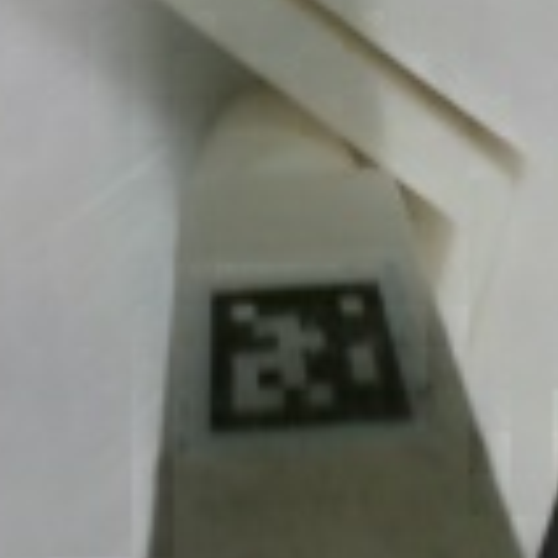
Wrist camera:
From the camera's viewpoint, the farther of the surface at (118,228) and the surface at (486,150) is the surface at (118,228).
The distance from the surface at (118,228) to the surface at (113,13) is 2 cm.
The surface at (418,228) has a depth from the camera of 12 cm.
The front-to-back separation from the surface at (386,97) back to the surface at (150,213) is 3 cm.
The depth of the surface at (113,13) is 14 cm.
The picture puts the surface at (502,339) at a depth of 13 cm.
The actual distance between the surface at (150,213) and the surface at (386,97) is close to 5 cm.
